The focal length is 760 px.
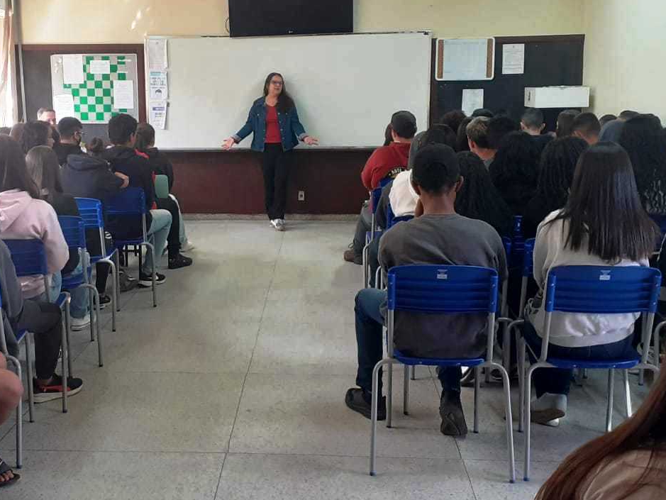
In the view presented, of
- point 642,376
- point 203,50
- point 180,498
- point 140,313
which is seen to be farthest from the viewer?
point 203,50

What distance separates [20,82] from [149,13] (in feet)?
5.54

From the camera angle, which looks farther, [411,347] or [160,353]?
[160,353]

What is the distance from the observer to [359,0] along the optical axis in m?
8.21

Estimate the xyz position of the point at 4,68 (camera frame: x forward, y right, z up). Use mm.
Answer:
(7877, -3601, 1990)

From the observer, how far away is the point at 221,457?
10.1 feet

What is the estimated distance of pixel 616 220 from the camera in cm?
303

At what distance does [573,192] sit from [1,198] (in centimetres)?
250

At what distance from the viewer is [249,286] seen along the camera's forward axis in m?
5.77

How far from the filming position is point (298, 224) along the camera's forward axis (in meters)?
8.29

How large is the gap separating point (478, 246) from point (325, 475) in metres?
1.07

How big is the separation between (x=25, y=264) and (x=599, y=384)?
2.90 meters

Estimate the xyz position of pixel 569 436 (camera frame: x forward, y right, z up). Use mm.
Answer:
(3438, 1003, -795)

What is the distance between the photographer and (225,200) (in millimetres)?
8524

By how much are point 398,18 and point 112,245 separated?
4602mm

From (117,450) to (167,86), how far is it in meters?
5.78

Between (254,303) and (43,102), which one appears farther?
(43,102)

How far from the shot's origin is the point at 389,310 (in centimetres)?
291

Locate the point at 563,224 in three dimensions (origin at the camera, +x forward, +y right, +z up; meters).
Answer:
(3.12, 0.91, 0.11)

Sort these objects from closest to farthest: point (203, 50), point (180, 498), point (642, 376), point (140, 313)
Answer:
point (180, 498) < point (642, 376) < point (140, 313) < point (203, 50)

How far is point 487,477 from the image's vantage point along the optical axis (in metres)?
3.03

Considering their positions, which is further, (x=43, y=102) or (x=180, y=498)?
(x=43, y=102)

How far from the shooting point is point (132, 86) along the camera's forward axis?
328 inches
